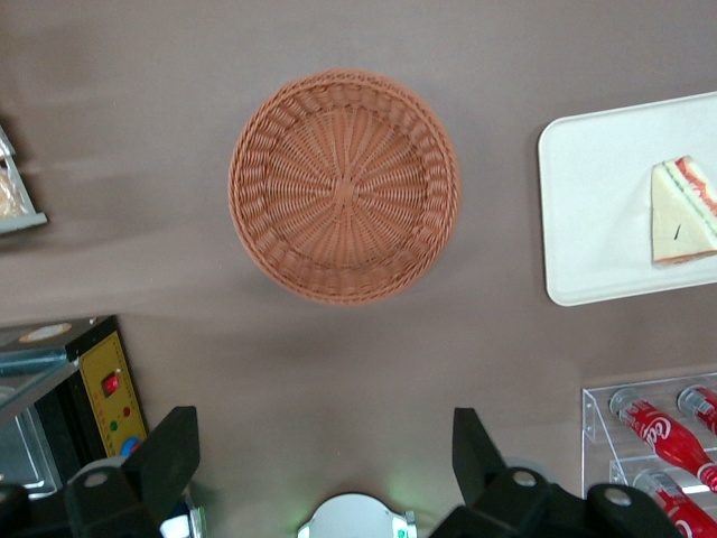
- What's the z-distance of the basket located at column 344, row 187 from the camera? A rough figure will do. Reply in plain English.
- That's 59 centimeters.
- The surface at column 247, row 214 closer than 100 centimeters to the lens? Yes or no?
- Yes
- What's the z-distance of the surface at column 576, row 472 from the camera? A rough figure will do. Reply in plain English.
- 73 centimeters from the camera.
